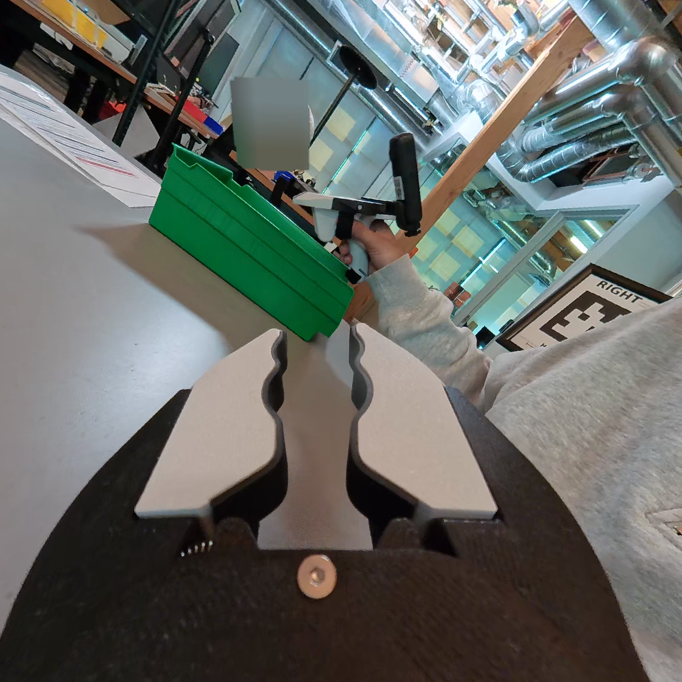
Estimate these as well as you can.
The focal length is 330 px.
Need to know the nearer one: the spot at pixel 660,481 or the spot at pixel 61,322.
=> the spot at pixel 61,322
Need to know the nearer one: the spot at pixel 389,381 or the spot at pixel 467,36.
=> the spot at pixel 389,381
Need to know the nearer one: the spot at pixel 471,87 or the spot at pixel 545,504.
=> the spot at pixel 545,504
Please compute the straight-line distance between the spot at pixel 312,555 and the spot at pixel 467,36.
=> 505.2 cm
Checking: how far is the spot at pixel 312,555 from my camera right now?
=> 5.1 cm
